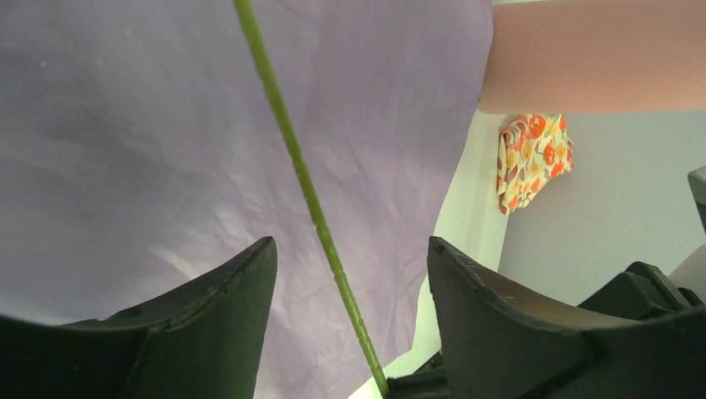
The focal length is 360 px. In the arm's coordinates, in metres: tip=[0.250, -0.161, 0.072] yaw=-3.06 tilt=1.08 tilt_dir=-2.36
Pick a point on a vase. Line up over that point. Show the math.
Vase: at (599, 57)
Where the gripper would land: (253, 217)
Offset right in the picture ≈ 0.310 m
Offset up in the picture ≈ 0.094 m
Picture right, in the arm's axes = (cos(yaw), sin(yaw)) = (cos(-3.06), sin(-3.06)) = (-0.997, -0.082)
Picture up, in the arm's axes = (-sin(yaw), cos(yaw)) = (0.082, -0.997)
Move = offset right * picture right + offset up * picture up = 0.310 * (-0.997, -0.082) + 0.094 * (0.082, -0.997) = (-0.301, -0.119) m
Target = tip + move = (0.250, -0.161) + (-0.301, -0.119) = (-0.051, -0.280) m
Length of the move = sqrt((-0.301)^2 + (-0.119)^2) = 0.324 m
Lined up already (within 0.02 m)? 0.324 >= 0.02, so no
